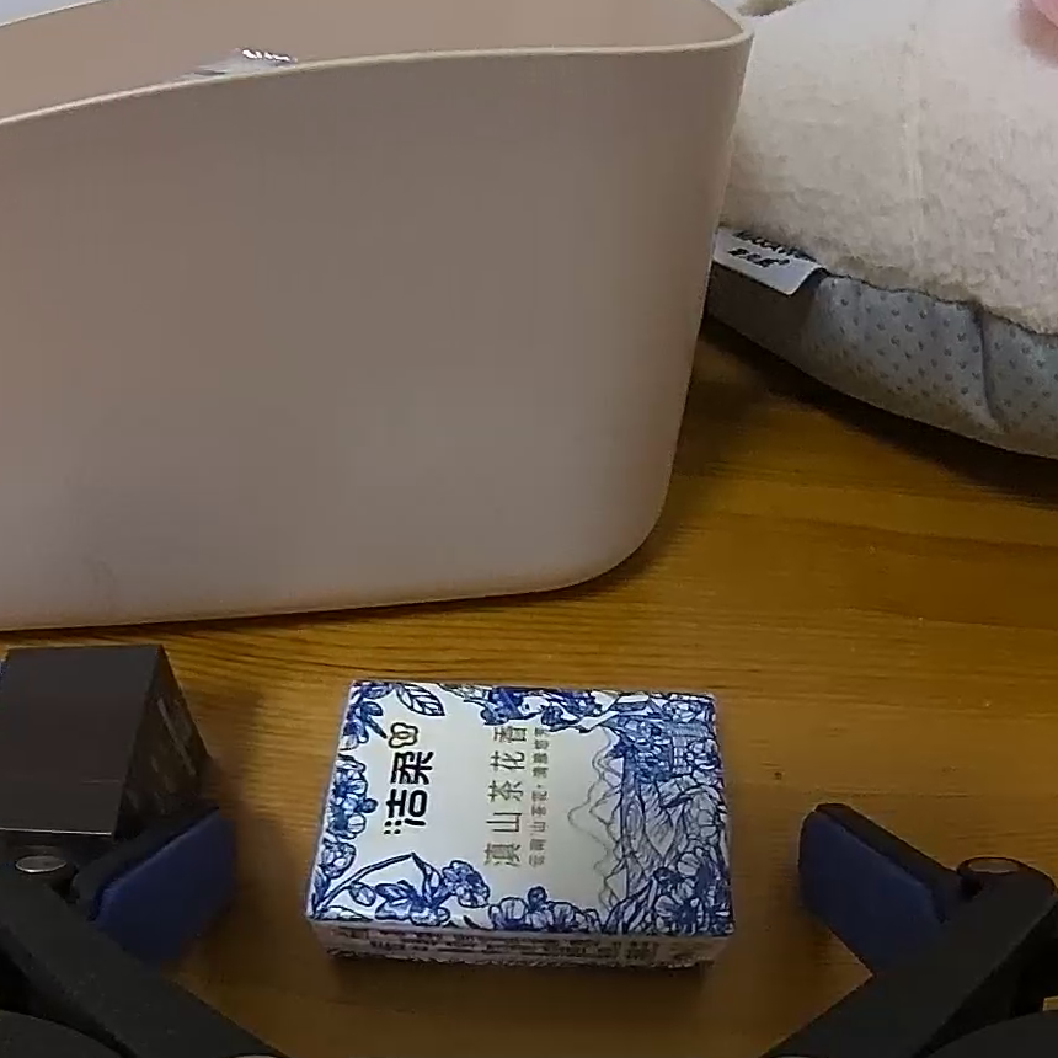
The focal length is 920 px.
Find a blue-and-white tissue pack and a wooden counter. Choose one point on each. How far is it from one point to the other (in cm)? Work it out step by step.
Blue-and-white tissue pack: at (523, 828), depth ≈ 13.6 cm
Wooden counter: at (966, 600), depth ≈ 20.3 cm
Difference across the image ≈ 11.1 cm
Depth difference = 20.3 - 13.6 = 6.7 cm
Distance = sqrt(difference across the image^2 + depth difference^2) = sqrt(11.1^2 + 6.7^2) = 13.0 cm
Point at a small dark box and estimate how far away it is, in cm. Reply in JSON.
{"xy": [74, 754], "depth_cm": 13.4}
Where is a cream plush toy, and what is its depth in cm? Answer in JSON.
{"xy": [1052, 231], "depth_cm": 16.4}
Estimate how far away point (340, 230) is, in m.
0.124
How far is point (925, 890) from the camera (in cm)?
9.7
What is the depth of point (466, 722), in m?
0.150
